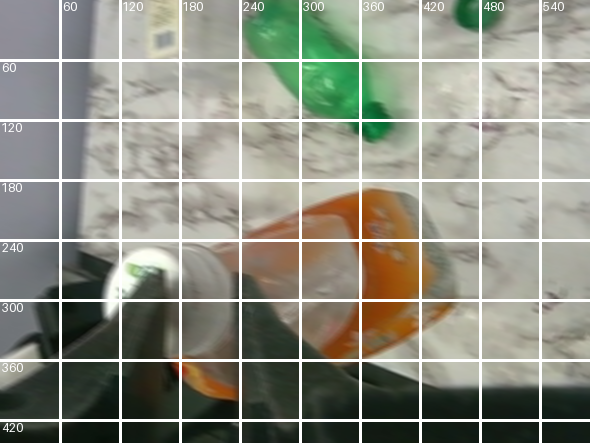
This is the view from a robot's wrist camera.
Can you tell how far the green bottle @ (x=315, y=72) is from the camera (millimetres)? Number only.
481

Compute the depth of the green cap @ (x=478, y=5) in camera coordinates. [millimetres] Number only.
446

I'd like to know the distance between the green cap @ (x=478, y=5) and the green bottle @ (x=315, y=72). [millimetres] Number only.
127

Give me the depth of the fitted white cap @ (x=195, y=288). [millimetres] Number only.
153

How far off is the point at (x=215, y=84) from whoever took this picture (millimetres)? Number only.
623

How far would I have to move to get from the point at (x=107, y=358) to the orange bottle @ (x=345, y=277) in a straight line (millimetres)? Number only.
116

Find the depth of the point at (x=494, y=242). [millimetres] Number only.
459

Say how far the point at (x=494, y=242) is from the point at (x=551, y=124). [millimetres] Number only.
92

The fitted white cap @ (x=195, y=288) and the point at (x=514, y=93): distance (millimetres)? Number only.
361

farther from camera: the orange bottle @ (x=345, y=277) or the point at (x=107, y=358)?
orange bottle @ (x=345, y=277)

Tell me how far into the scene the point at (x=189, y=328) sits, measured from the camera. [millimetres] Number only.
153

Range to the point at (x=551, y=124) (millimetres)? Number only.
431

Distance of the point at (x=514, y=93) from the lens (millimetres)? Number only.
445

